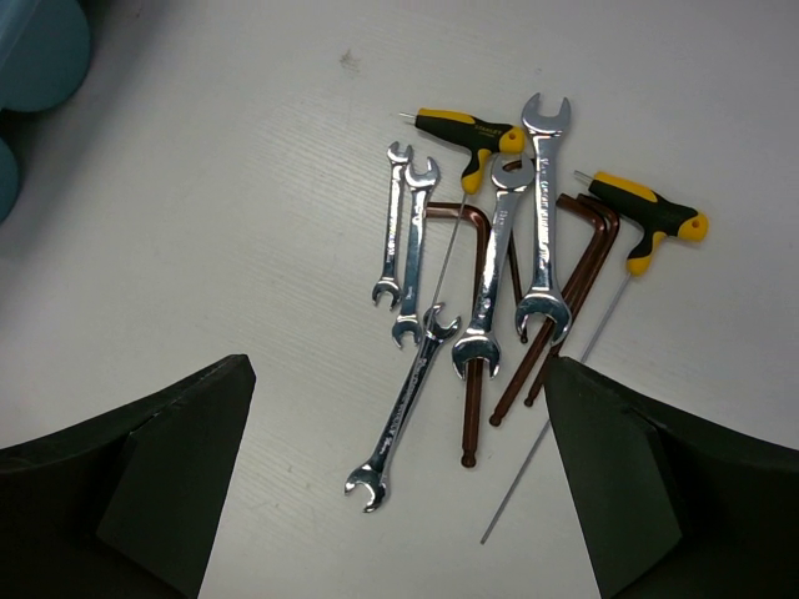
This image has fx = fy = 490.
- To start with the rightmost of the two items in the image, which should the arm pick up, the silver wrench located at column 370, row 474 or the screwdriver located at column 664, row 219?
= the screwdriver
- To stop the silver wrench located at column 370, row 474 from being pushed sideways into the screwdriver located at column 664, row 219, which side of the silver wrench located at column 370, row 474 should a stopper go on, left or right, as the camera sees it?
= right
